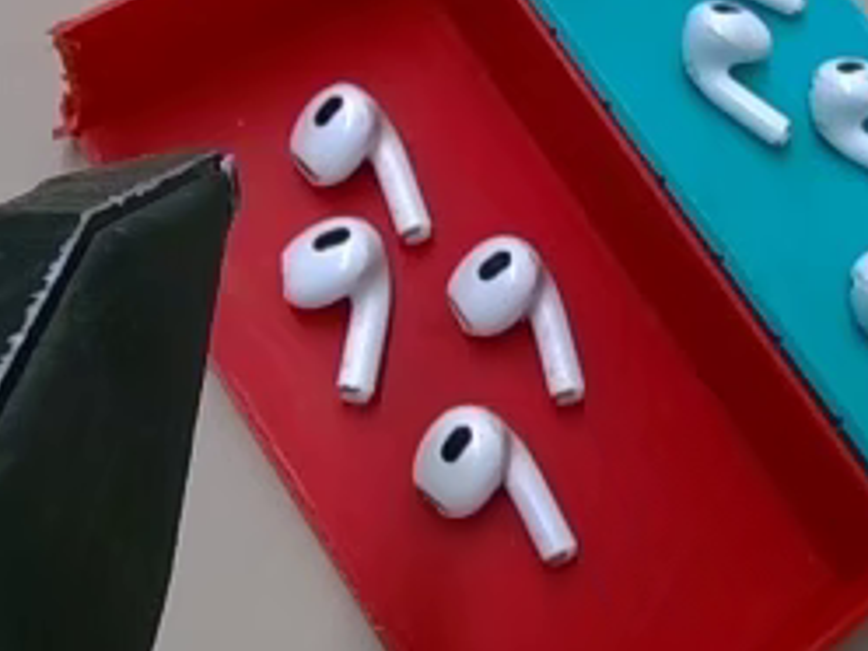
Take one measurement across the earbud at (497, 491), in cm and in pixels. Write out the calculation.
Real size: about 2.9 cm
Edge pixels: (431, 426), (565, 559)
Apparent size = sqrt((565 - 431)^2 + (559 - 426)^2) = 189 px
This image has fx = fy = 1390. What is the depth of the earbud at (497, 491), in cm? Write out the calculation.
Depth = focal length * real size / apparent size = 1390 * 2.9 / 189 = 21.3 cm
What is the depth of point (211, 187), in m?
0.098
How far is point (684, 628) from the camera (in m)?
0.218
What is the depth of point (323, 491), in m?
0.218
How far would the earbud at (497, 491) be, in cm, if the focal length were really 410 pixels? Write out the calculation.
Depth = focal length * real size / apparent size = 410 * 2.9 / 189 = 6.3 cm
